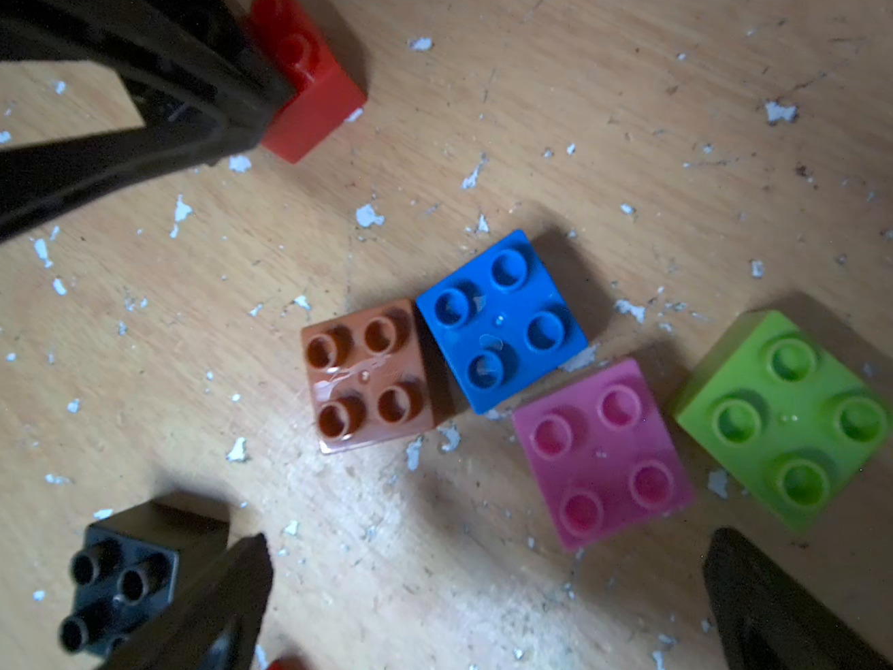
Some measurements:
Looking at a see-through print of this image from the printed side, is the green square at (787, 419) to the left or right of the blue square at (500, 321)? Right
To centre the black square at (118, 583) in the next shot, should the wrist yaw left or right? Left
After applying np.flipud to the image, which would appear lower, the black square at (118, 583) or the pink square at (599, 451)? The pink square
Sweeping the orange square at (366, 377) away from the pink square at (599, 451) means moving it which way in the image, left or right? Left
To swap the places of the black square at (118, 583) and the pink square at (599, 451), which way in the image must the black square at (118, 583) move, right or left? Right
